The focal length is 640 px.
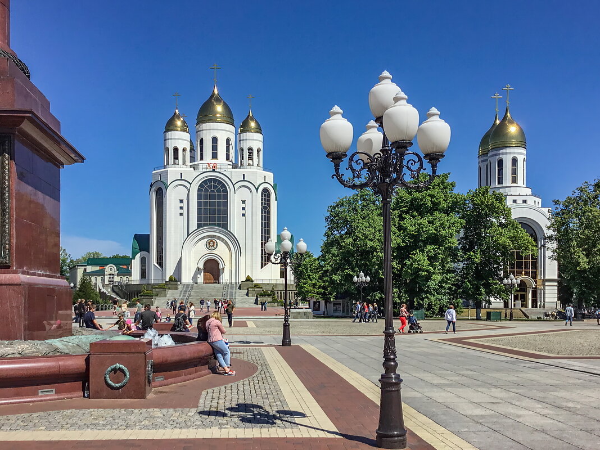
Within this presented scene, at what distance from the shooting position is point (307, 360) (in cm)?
1596

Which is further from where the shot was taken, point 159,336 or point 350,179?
point 159,336

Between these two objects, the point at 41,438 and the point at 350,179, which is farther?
the point at 350,179

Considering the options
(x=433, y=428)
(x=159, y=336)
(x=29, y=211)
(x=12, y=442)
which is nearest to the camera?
(x=12, y=442)

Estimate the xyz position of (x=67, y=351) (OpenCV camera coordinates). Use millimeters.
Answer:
(-3505, 1913, 9542)

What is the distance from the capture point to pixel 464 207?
47945mm

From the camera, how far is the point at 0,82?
9.64m

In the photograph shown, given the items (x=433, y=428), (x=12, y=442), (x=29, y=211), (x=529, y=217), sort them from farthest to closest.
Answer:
(x=529, y=217) > (x=29, y=211) > (x=433, y=428) > (x=12, y=442)

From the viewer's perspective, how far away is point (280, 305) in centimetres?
6320

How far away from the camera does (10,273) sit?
929cm

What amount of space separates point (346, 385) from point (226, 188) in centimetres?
6386

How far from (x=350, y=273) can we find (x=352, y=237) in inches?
94.9

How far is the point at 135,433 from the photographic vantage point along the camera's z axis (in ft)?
23.7

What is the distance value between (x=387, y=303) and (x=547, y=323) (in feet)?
127

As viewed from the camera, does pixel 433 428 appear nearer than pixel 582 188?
Yes

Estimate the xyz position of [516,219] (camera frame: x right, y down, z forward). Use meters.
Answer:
(23.32, -0.64, 68.74)

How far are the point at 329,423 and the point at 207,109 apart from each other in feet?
241

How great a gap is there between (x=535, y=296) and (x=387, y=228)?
66.6m

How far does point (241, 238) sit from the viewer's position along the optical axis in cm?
7423

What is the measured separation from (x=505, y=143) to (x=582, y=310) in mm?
21531

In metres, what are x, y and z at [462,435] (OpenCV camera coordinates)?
(1.98, 2.56, 7.76)

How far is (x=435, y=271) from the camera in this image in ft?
134

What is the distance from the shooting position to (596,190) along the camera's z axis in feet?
169
